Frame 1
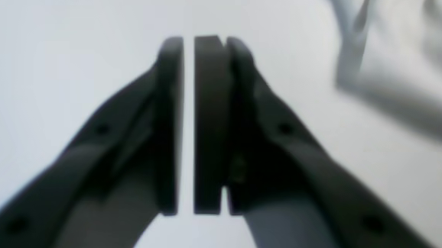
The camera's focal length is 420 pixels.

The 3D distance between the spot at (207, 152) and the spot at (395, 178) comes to 16 centimetres.
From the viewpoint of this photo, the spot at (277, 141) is 8 centimetres away.
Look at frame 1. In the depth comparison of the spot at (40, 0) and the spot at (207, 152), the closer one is the spot at (207, 152).
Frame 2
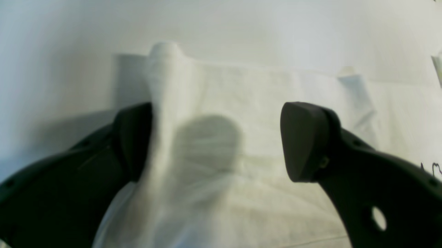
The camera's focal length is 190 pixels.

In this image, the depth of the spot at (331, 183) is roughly 7 centimetres.
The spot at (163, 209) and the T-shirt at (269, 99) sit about 11 centimetres from each other.
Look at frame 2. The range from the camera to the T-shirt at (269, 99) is 15 centimetres.
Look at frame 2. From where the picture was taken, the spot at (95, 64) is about 12 centimetres away.
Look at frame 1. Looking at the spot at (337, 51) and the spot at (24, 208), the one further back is the spot at (337, 51).
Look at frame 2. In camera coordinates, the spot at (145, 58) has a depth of 13 centimetres.
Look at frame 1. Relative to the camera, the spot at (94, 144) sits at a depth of 8 centimetres.
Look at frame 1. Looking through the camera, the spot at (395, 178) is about 23 centimetres away.
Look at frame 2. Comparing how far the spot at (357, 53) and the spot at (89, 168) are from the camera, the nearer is the spot at (89, 168).
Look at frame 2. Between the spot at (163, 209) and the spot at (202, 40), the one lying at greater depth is the spot at (202, 40).
